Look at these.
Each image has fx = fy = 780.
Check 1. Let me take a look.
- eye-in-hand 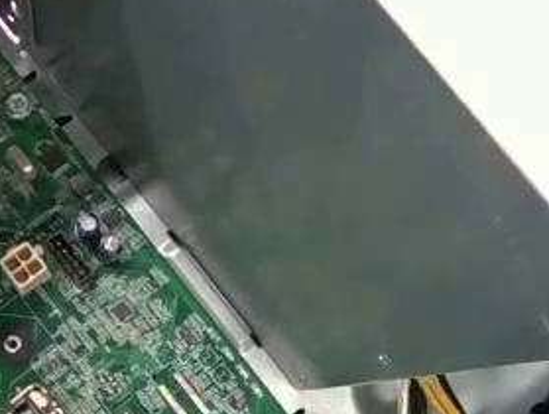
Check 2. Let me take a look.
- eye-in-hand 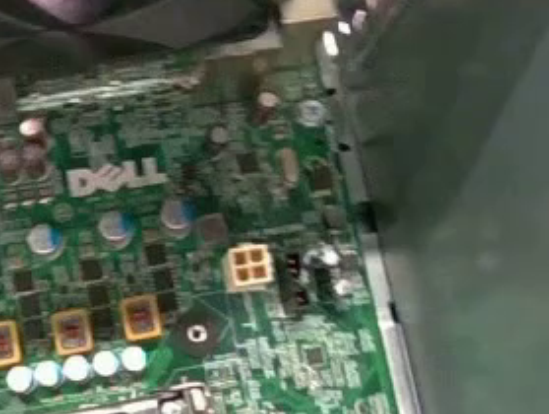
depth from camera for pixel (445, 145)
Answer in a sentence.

It's 19.0 cm away.

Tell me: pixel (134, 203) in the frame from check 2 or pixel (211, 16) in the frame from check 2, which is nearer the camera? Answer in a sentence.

Pixel (211, 16) in the frame from check 2 is closest.

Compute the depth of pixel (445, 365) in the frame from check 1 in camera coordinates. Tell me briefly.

Around 14.3 cm.

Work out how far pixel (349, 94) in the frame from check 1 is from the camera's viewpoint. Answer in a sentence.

It's roughly 11.4 cm from the lens.

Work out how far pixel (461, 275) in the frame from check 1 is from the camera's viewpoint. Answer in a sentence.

The depth is 12.0 cm.

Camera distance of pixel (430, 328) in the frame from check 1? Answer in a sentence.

The depth is 13.9 cm.

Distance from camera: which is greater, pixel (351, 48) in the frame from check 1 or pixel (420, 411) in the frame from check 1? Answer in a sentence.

Pixel (420, 411) in the frame from check 1 is the more distant one.

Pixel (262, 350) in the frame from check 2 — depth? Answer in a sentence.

It's about 21.0 cm away.

